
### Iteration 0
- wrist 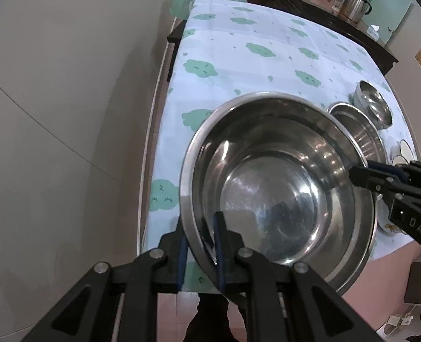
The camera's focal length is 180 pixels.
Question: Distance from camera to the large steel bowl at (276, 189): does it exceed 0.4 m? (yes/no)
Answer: no

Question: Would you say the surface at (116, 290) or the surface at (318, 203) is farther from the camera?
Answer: the surface at (318, 203)

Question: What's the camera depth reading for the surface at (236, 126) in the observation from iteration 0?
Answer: 0.150 m

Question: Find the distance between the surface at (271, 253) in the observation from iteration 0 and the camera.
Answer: 0.152 m


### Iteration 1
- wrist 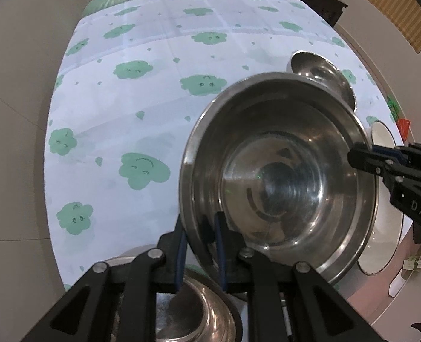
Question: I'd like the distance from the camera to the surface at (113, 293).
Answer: 0.060 m

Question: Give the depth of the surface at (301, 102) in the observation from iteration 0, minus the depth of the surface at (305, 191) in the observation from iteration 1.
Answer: -0.022 m


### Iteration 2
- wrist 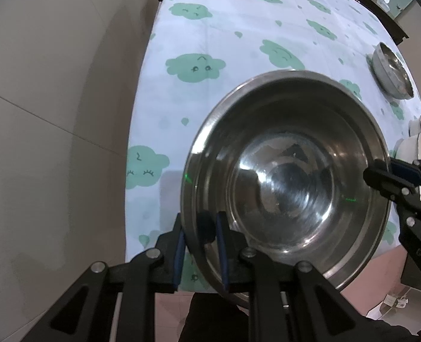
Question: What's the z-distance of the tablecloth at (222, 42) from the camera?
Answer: 0.192 m

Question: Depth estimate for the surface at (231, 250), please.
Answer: 0.083 m

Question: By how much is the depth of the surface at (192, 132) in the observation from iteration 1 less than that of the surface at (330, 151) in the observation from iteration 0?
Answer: 0.053 m


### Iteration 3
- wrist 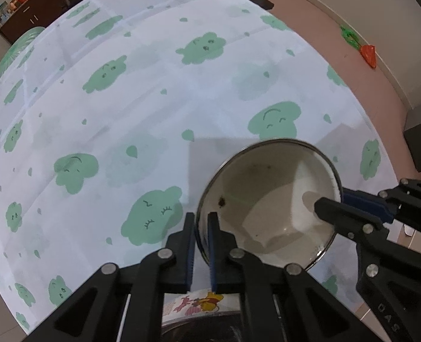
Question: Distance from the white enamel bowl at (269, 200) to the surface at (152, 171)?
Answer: 0.110 m

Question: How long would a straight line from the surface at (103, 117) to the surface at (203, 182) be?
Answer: 0.132 m

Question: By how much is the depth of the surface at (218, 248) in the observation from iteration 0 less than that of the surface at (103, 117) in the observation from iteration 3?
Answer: 0.084 m

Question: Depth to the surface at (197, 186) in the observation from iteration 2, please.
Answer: 0.109 m

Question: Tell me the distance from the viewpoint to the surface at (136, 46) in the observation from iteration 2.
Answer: 0.692 m

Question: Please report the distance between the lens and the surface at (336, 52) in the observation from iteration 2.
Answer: 0.209 m

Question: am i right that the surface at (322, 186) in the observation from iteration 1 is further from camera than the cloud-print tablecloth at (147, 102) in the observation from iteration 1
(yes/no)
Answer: no

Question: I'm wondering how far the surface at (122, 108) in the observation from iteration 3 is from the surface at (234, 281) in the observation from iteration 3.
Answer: 0.188 m

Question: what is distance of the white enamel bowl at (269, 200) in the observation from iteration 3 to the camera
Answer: 0.151 m

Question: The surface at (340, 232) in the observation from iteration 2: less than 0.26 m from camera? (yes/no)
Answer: yes

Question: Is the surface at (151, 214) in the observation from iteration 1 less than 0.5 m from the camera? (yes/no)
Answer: yes

